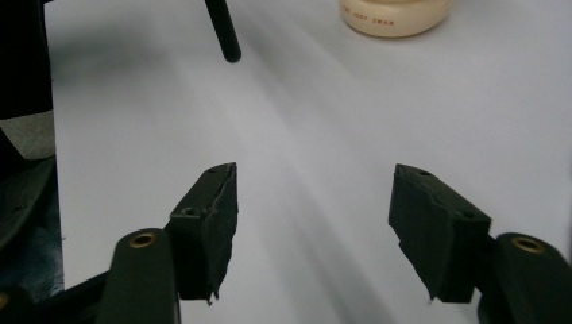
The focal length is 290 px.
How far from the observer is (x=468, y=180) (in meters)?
0.17

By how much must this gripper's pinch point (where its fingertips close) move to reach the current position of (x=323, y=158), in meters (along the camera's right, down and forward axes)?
(0.017, -0.009, 0.089)

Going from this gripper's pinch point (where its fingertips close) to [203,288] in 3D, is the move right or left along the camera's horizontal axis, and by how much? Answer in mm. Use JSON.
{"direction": "left", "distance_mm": 29}

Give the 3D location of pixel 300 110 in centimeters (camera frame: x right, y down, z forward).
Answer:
(1.1, -4.1, 23.1)

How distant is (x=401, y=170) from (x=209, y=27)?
30.4cm

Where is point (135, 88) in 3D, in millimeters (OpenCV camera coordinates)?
(-144, -71, 281)

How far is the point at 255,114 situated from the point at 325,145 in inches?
2.58

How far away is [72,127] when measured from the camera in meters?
0.26

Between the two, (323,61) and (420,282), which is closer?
(420,282)

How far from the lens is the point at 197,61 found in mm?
293

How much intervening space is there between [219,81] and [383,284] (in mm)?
212

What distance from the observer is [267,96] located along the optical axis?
24.6 centimetres

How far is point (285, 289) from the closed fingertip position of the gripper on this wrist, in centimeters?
7.6

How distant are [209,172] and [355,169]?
12.1 centimetres

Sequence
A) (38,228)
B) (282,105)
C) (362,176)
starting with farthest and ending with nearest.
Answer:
(38,228), (282,105), (362,176)

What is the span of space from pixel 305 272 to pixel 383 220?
0.05 metres

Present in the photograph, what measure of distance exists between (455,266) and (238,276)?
0.12 m

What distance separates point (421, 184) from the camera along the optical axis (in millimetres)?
85

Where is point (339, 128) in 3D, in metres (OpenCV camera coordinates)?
(0.039, -0.024, 0.213)

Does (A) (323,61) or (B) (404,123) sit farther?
(A) (323,61)

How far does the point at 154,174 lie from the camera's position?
0.22m

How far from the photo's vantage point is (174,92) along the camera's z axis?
269 millimetres

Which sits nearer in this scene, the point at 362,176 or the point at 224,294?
the point at 224,294

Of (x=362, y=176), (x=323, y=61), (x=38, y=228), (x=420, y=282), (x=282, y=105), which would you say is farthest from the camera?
(x=38, y=228)

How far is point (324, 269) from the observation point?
6.25 inches

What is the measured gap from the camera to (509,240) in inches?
2.54

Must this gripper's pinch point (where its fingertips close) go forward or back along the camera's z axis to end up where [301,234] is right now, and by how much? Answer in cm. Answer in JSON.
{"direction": "forward", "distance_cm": 6.0}
